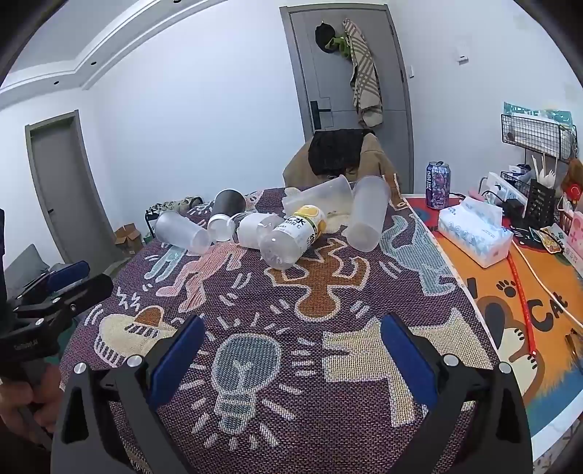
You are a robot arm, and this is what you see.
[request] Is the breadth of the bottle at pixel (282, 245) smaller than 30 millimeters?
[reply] No.
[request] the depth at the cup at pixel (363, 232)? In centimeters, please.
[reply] About 34.3 centimeters.
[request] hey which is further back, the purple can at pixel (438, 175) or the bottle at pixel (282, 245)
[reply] The purple can is farther.
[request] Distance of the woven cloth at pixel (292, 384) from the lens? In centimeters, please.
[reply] It's roughly 19.4 centimeters from the lens.
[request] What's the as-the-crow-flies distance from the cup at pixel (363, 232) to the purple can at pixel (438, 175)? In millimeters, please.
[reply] About 277 millimeters apart.
